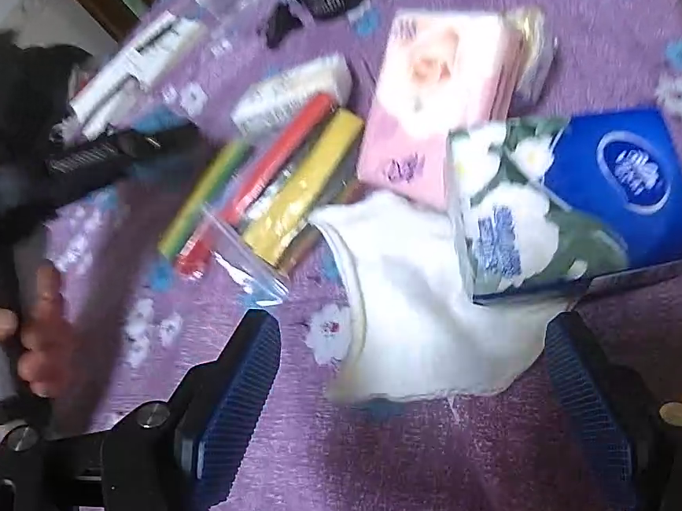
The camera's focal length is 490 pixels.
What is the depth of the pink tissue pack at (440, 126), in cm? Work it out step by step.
Actual span ≈ 7.7 cm
Edge pixels: (418, 202), (474, 11)
Span in pixels = √((474 - 418)² + (202 - 11)²) = 199 px
Distance = focal length × actual span / span in pixels = 490 × 7.7 / 199 = 19.0 cm
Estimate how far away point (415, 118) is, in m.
0.188
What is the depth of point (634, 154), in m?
0.135
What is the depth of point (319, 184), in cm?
22.0
